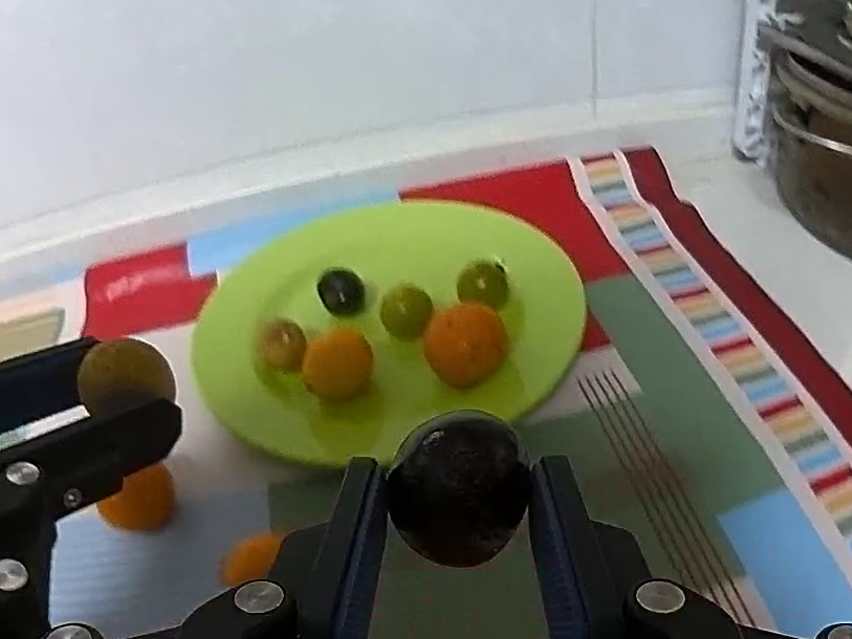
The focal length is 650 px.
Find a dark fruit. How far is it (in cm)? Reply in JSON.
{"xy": [456, 486], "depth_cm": 10.6}
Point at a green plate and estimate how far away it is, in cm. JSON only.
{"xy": [403, 240], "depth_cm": 41.4}
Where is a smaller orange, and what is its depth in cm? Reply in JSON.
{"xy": [142, 505], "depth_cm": 25.0}
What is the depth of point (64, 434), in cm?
11.7
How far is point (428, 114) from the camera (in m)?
0.442
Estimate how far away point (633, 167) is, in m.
0.455
